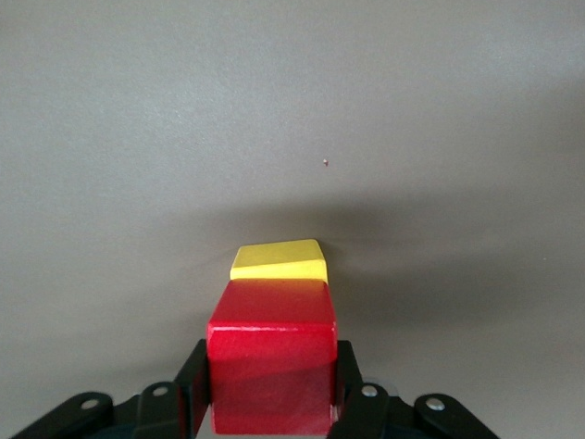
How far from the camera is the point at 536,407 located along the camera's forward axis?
259 mm

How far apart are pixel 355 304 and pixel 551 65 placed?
0.632ft

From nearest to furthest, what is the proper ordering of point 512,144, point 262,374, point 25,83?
1. point 262,374
2. point 25,83
3. point 512,144

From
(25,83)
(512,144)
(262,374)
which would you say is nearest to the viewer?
(262,374)

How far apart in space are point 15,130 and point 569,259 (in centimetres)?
36.2

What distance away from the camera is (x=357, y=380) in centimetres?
12.3

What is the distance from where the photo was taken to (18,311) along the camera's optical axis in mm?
226

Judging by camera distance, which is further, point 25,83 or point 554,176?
point 554,176

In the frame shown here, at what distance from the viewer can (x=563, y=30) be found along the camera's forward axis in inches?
8.50

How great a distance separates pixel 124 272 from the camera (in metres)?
0.226

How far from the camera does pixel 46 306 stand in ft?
0.743

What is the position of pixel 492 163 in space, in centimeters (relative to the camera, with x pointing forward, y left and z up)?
(22.7, -12.8, 3.6)

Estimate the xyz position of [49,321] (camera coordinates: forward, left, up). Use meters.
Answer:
(0.228, 0.156, -0.065)

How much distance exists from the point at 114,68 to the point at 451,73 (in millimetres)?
199

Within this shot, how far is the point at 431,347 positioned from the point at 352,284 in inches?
2.94

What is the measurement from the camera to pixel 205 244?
0.226 meters

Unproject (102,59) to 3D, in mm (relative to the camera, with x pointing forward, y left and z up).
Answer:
(204, 108, 91)

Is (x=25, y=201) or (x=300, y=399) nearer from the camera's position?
(x=300, y=399)

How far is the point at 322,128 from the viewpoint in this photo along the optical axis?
21.8 cm

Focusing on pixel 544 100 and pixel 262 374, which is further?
pixel 544 100

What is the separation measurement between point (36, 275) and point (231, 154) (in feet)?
0.472

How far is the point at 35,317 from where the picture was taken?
22.7 centimetres

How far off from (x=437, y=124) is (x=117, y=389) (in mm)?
270
